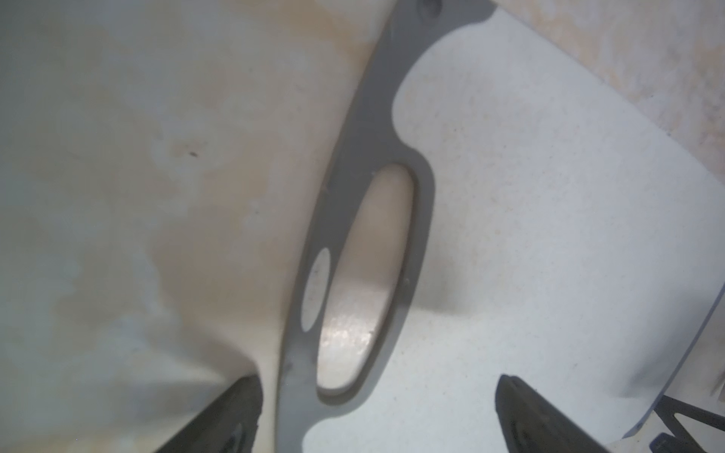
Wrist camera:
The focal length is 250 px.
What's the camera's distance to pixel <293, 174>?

approximately 7.5 cm

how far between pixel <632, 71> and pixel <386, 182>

approximately 12.5 cm

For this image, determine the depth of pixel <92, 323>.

approximately 6.8 cm

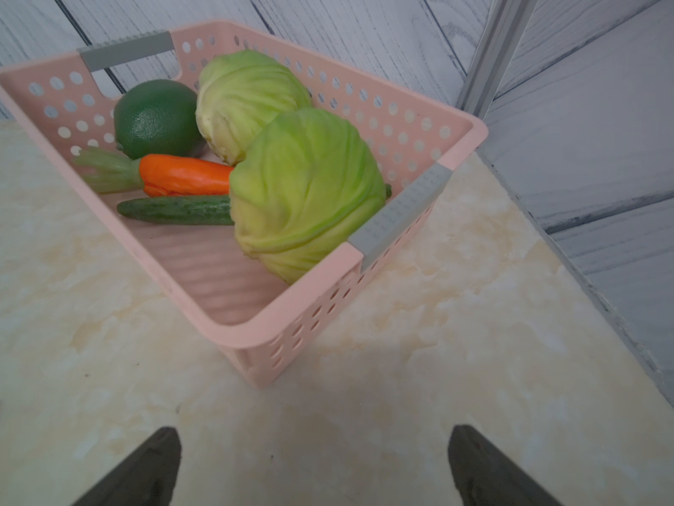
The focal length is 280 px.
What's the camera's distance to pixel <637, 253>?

approximately 26.1 cm

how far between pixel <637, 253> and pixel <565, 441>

approximately 19.0 cm

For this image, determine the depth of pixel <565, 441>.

approximately 16.0 cm

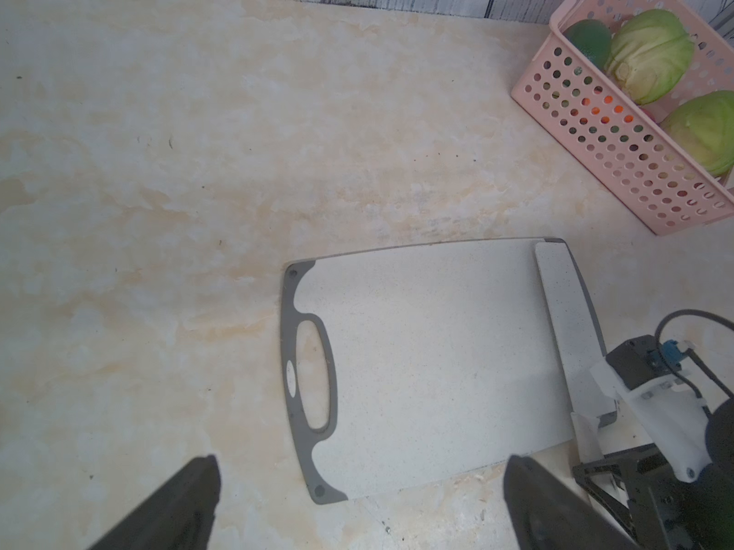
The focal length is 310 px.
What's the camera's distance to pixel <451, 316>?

approximately 31.3 cm

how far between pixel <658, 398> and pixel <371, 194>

approximately 28.0 cm

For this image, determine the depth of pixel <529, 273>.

approximately 35.3 cm

